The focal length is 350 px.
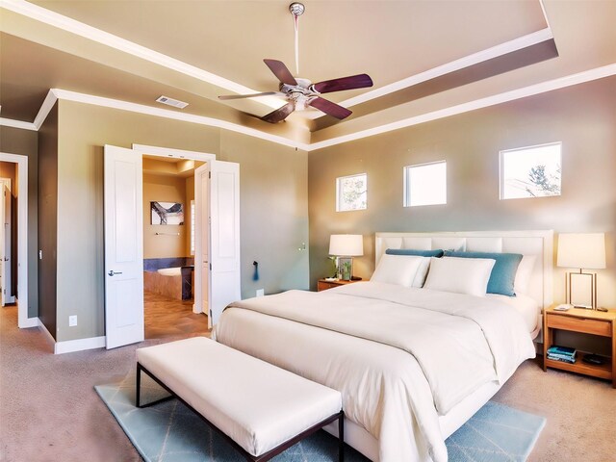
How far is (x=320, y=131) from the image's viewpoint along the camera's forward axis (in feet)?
19.0

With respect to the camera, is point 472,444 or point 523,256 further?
point 523,256

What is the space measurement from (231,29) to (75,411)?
3.38m

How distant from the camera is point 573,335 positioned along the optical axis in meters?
3.45

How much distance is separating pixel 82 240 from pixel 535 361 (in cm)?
502

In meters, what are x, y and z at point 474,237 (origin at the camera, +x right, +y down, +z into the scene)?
(1.96, 0.07, 4.07)

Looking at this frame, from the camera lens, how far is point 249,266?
5.36 m

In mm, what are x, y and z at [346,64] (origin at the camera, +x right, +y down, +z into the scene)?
(425, -1820, 3764)

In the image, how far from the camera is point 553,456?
2018 mm

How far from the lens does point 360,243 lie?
5.21 meters

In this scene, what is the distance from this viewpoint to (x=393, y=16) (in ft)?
9.64

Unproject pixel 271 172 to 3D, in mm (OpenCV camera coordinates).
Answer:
(-596, -961, 5699)

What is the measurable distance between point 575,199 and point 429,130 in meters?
1.86

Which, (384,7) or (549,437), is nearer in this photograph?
(549,437)

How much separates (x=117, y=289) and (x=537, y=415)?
419cm

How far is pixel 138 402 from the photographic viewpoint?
2.60 m

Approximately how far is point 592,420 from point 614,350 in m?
0.81

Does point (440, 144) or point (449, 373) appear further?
point (440, 144)

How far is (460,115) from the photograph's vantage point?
430 cm

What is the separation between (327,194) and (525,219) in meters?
3.03

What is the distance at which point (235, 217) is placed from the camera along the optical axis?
197 inches

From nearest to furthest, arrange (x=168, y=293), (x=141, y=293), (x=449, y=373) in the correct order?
(x=449, y=373), (x=141, y=293), (x=168, y=293)

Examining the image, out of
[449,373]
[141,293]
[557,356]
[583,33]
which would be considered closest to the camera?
[449,373]
